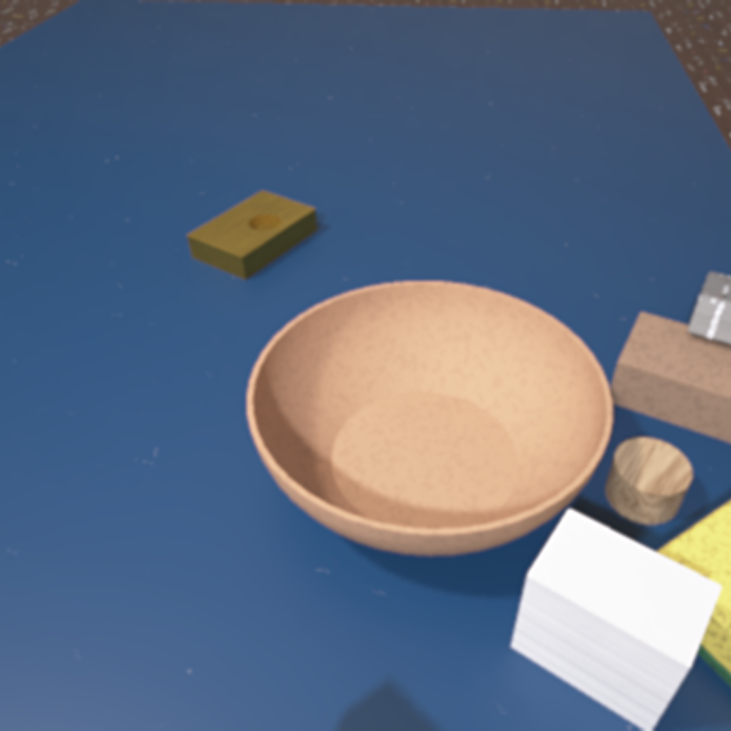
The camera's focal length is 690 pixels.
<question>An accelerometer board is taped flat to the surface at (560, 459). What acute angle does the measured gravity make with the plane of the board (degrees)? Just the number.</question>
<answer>42</answer>
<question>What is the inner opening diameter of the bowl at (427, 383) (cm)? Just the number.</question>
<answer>16.0</answer>
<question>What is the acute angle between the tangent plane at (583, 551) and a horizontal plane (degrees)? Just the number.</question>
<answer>0</answer>
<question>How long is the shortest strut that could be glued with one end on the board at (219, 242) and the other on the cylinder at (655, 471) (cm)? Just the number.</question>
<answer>27.2</answer>
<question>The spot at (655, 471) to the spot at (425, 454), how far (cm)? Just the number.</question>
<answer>11.0</answer>
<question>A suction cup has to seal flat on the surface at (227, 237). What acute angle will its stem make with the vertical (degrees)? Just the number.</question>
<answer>0</answer>
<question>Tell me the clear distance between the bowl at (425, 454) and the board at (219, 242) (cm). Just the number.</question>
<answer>12.2</answer>
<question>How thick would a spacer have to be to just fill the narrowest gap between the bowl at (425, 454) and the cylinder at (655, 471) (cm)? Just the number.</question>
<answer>1.6</answer>
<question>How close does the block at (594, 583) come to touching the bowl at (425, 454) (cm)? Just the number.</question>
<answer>0.5</answer>
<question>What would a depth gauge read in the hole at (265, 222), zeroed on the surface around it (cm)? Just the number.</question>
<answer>0.7</answer>
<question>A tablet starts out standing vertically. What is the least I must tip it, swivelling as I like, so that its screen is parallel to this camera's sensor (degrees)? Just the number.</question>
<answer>41</answer>
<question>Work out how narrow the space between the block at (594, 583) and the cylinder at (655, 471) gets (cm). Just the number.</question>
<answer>5.3</answer>
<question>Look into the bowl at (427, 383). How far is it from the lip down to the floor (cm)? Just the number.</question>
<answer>5.0</answer>
